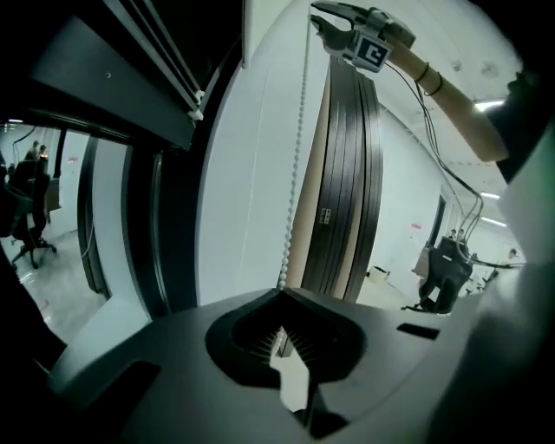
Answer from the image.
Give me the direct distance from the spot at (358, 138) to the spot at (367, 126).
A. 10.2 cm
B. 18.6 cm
A.
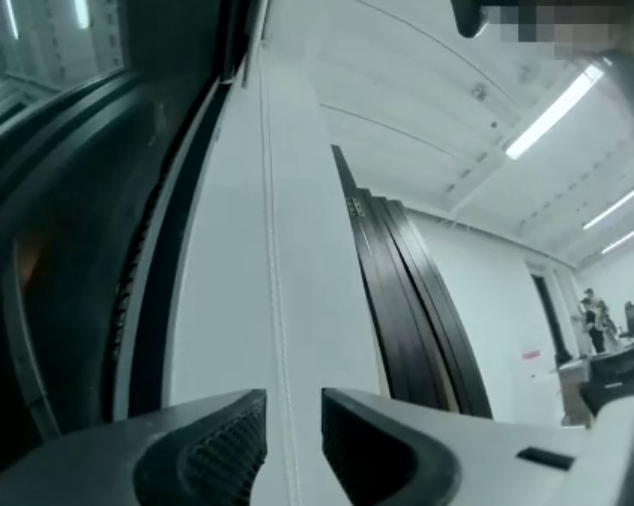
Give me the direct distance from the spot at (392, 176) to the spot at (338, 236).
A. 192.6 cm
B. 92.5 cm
A.
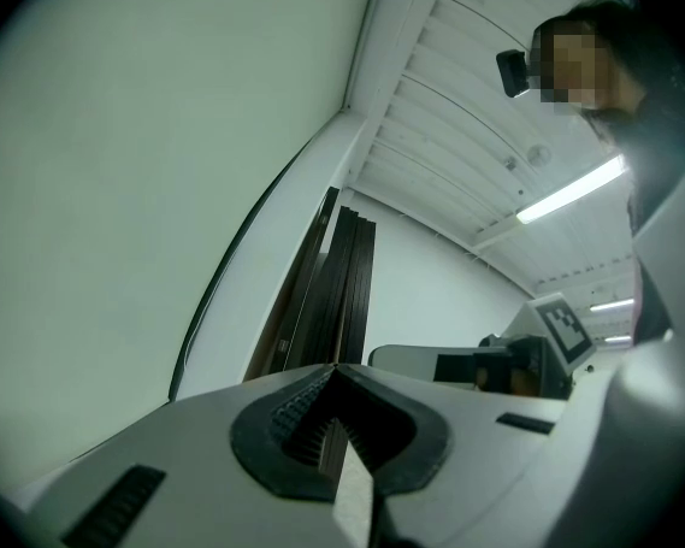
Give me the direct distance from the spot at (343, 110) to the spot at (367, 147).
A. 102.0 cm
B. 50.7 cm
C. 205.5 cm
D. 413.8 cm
B.
